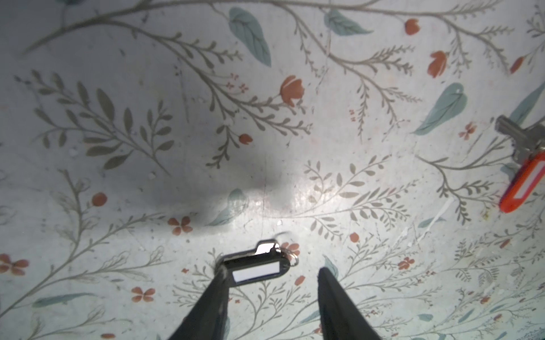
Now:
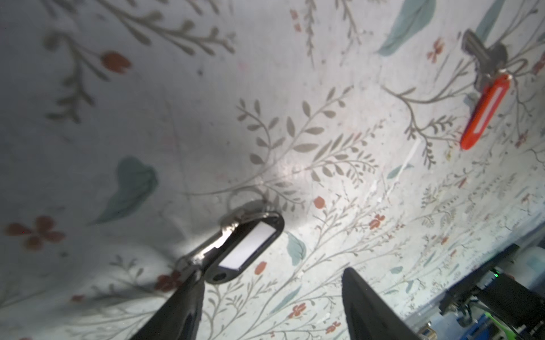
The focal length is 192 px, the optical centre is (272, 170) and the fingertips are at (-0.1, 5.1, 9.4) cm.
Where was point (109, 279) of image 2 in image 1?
[205, 263]
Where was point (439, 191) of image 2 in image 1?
[476, 247]
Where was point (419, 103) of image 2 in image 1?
[451, 169]
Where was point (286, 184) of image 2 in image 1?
[330, 219]
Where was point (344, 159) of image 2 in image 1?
[379, 206]
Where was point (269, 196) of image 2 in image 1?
[316, 226]
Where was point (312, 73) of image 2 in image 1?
[360, 146]
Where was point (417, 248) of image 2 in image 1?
[450, 300]
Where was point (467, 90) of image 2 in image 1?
[504, 161]
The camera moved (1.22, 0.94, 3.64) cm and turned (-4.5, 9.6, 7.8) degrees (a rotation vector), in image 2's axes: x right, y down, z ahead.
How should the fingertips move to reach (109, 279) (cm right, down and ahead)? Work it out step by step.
In image 1: (205, 263)
Lens distortion: small
Without the rotation = (205, 263) rotated by (4.5, -9.6, -7.8) degrees = (183, 261)
Parallax in x = 183 - 109 = 74 px
Pixels from centre = 183 - 272 = -89 px
Depth = (focal length * move right - pixels from centre * move ahead) / parallax = (192 * 1.22 - (-89) * 3.64) / 74 = (234.24 - (-323.96)) / 74 = 558.2 / 74 = 7.5 cm
Right of the camera ≈ -6.4 cm
Down from the camera ≈ 4.0 cm
From the fingertips = (right, down, depth) - fingertips = (-6.4, 4.0, 7.5) - (-0.1, 5.1, 9.4) = (-6.3, -1.1, -1.9) cm
Would closing now pinch that exact spot? no
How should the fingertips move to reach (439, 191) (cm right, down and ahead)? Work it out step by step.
In image 1: (476, 247)
Lens distortion: small
Without the rotation = (476, 247) rotated by (4.5, -9.6, -7.8) degrees = (420, 199)
Parallax in x = 420 - 439 = -19 px
Pixels from centre = 420 - 272 = 148 px
Depth = (focal length * move right - pixels from centre * move ahead) / parallax = (192 * 1.22 - 148 * 3.64) / (-19) = (234.24 - 538.72) / (-19) = -304.48 / (-19) = 16.0 cm
Right of the camera = (x - centre x) * depth / focal length = (439 - 272) * 16.0 / 192 = 13.9 cm
Down from the camera = (y - centre y) * depth / focal length = (191 - 170) * 16.0 / 192 = 1.8 cm
From the fingertips = (right, down, depth) - fingertips = (13.9, 1.8, 16.0) - (-0.1, 5.1, 9.4) = (14.0, -3.3, 6.6) cm
Would closing now pinch that exact spot? no
